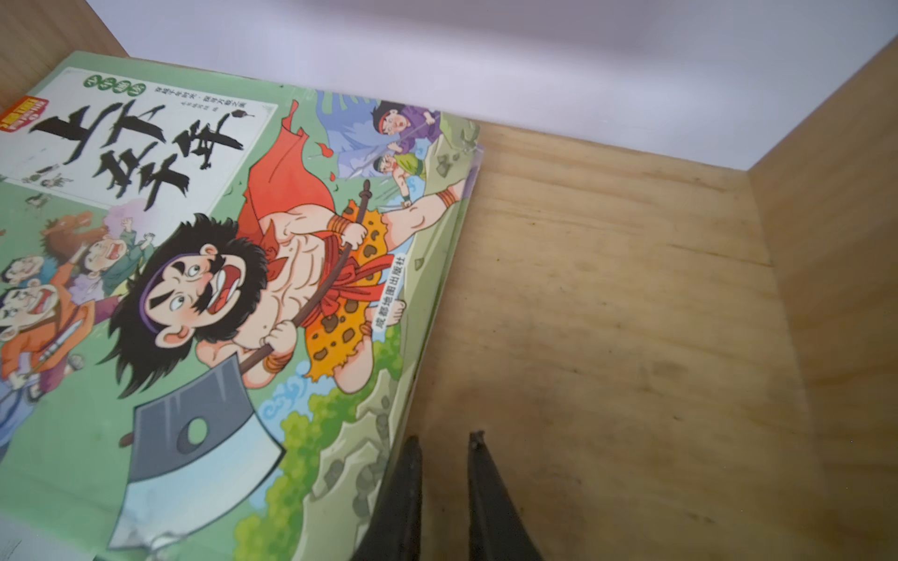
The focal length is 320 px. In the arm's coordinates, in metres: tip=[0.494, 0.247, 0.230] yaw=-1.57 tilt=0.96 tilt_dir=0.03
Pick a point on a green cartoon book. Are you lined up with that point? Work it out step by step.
Green cartoon book: pixel (219, 291)
Where the gripper would land if it went straight down: (443, 454)
Offset right in the picture ≈ -0.080 m
Offset up in the picture ≈ 0.047 m
Picture right, in the arm's axes = (cos(yaw), sin(yaw)) = (cos(-1.57), sin(-1.57)) = (0.001, -1.000)
Picture up, in the arm's axes = (-sin(yaw), cos(yaw)) = (1.000, 0.001)
Move = offset right × picture right + offset up × picture up = -0.080 × (0.001, -1.000) + 0.047 × (1.000, 0.001) = (0.047, 0.080) m
New position = tip + move = (0.494, 0.247) + (0.047, 0.080) = (0.541, 0.327) m
Distance to move = √(0.047² + 0.080²) = 0.093 m
Lined up (within 0.02 m)? 0.093 ≥ 0.02, so no
